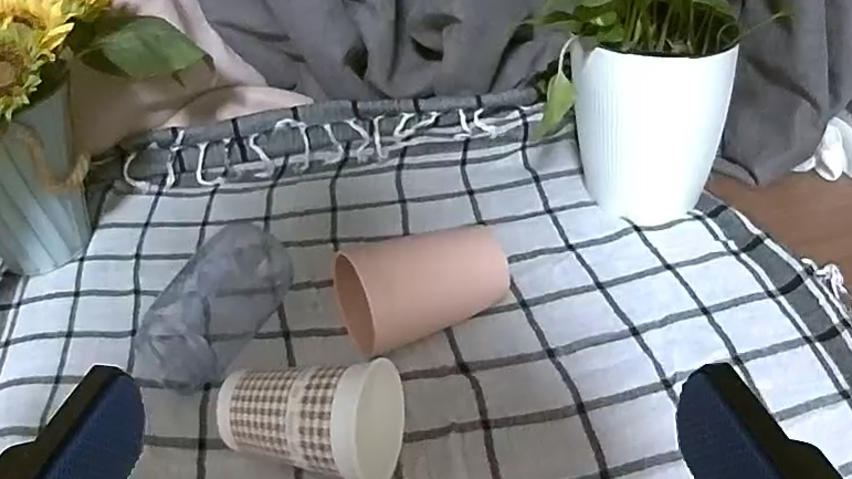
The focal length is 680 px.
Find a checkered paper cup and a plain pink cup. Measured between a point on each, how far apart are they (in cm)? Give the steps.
Checkered paper cup: pixel (329, 422), depth ~ 34.0 cm
Plain pink cup: pixel (414, 287), depth ~ 44.0 cm
Difference across the image ~ 7.3 cm
Depth difference = 44.0 - 34.0 = 10.0 cm
Total distance = sqrt(difference across the image**2 + depth difference**2) = sqrt(7.3**2 + 10.0**2) = 12.4 cm
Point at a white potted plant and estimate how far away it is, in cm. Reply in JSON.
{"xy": [654, 37], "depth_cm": 51.0}
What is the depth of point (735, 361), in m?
0.42
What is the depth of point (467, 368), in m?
0.44
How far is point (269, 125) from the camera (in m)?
0.69
